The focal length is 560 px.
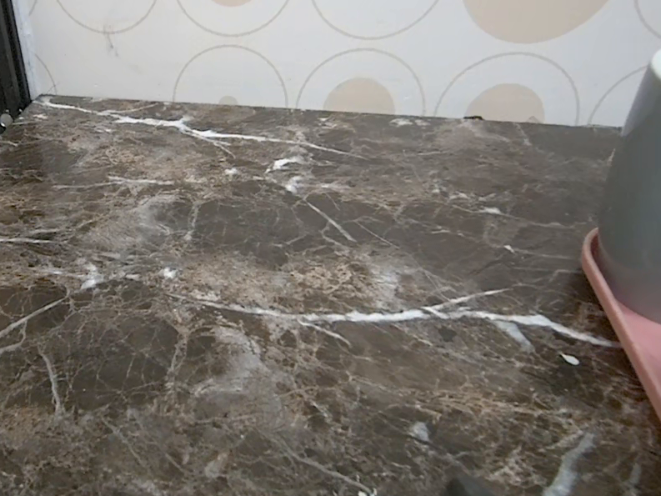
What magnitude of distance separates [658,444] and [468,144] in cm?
21.9

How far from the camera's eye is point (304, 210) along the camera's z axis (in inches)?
14.08

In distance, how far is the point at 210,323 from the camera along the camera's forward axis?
10.91 inches

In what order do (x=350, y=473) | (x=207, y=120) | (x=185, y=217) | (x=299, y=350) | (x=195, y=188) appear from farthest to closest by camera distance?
(x=207, y=120) → (x=195, y=188) → (x=185, y=217) → (x=299, y=350) → (x=350, y=473)

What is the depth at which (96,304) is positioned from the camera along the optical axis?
0.901 ft

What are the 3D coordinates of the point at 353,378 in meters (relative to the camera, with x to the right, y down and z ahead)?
(0.006, 0.053, 0.268)

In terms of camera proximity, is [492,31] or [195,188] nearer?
[195,188]

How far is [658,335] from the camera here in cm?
31.0

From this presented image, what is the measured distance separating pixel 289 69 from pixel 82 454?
354mm

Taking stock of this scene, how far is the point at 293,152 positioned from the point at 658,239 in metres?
0.205

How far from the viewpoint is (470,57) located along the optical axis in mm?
486

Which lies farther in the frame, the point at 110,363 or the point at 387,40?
the point at 387,40

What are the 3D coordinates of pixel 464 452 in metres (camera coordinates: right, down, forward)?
(0.046, 0.073, 0.252)

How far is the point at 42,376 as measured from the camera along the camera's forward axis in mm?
238

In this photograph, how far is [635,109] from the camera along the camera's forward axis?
287 millimetres

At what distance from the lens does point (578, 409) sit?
276mm

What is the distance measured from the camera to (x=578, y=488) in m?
0.250

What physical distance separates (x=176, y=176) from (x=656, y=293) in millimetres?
254

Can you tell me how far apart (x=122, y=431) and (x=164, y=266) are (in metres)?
0.099

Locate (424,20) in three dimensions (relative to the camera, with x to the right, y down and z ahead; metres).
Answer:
(0.068, -0.168, 0.468)

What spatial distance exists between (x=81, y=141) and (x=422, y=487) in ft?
1.015

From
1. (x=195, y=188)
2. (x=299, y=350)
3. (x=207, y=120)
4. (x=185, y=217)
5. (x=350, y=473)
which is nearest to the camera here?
(x=350, y=473)
